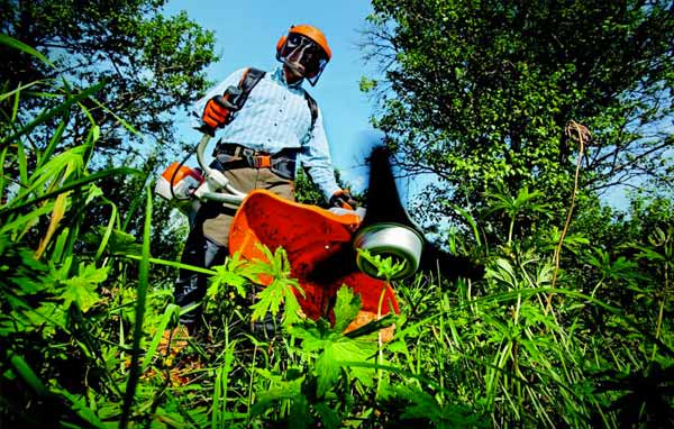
Before I do anything, I need to know how wide the orange safety helmet at [304, 51] is.
Approx. 0.27 m
I'd like the real length of the man at [260, 148], please.
Approx. 1.78 m
